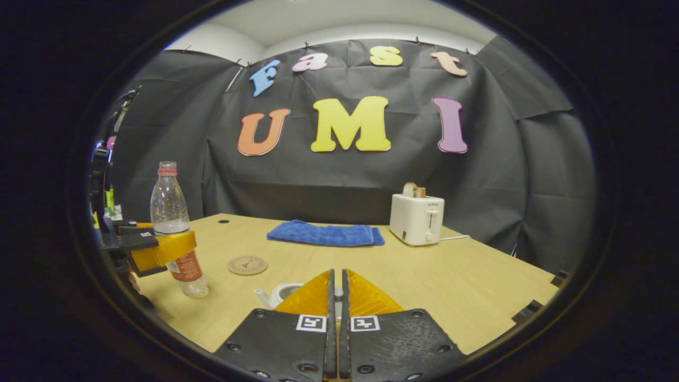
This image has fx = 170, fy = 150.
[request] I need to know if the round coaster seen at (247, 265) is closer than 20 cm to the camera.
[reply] no
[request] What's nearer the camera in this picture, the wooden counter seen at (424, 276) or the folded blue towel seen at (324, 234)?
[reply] the wooden counter
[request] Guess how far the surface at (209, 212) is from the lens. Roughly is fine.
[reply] 0.76 m
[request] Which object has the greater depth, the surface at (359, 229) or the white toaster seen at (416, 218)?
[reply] the surface at (359, 229)
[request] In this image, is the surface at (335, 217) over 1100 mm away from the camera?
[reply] no
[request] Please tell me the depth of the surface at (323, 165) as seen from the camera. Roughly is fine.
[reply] 0.74 m
